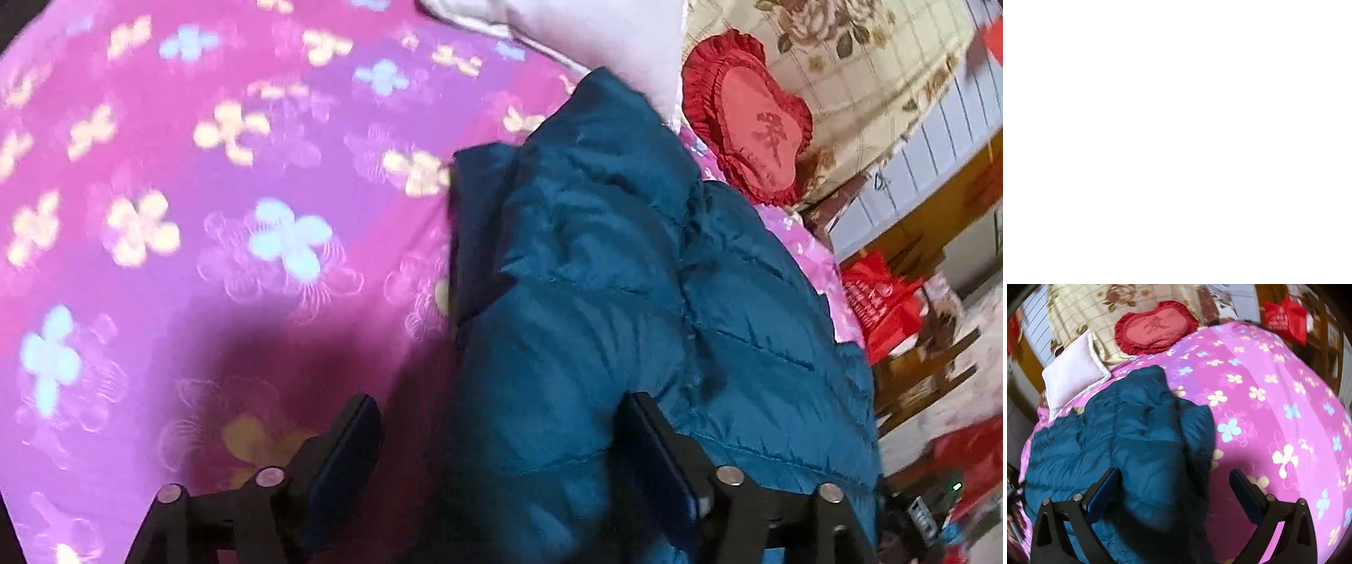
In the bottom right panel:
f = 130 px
[request] Where along the depth axis is the red heart cushion near [1155, 329], counting from the camera? (Unit: inches) Number only.
[reply] 20.3
[request] Can you tell me whether the spot at [1263, 499] or the spot at [1177, 455] is closer to the camera?
[reply] spot at [1263, 499]
[request] Can you tell how far the spot at [1135, 492] is from the camera? (Unit: inches) Number only.
[reply] 3.8
[request] Pick the farther one: the spot at [1218, 447] or the spot at [1076, 353].
[reply] spot at [1076, 353]
[request] Estimate the distance that separates the red heart cushion near [1155, 329] and the spot at [1135, 492]. (Unit: inches) Number only.
[reply] 27.6
[request] Work out how far the spot at [1118, 450] is from the camera's viewpoint. (Unit: inches) Number only.
[reply] 4.9
[request] Work out how far the spot at [1132, 479] is from the camera's viewpoint. (Unit: inches) Number only.
[reply] 4.1
[request] Quick check: how far is the spot at [1076, 353] from the spot at [1218, 447]? (Unit: inches) Number only.
[reply] 29.4
